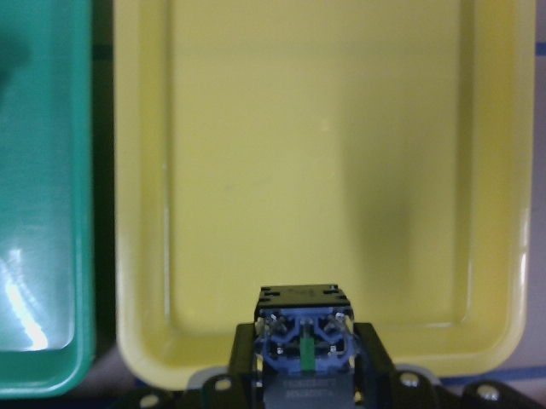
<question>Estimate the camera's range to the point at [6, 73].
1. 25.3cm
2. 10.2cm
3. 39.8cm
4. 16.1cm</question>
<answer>1</answer>
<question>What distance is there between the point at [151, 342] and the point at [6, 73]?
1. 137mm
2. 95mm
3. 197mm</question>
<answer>3</answer>
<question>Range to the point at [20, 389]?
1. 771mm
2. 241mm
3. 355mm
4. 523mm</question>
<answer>2</answer>
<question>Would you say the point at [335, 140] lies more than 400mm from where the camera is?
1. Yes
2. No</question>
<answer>2</answer>
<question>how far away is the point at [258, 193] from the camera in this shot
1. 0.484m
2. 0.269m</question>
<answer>2</answer>
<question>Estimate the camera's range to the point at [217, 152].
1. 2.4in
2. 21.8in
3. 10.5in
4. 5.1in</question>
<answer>3</answer>
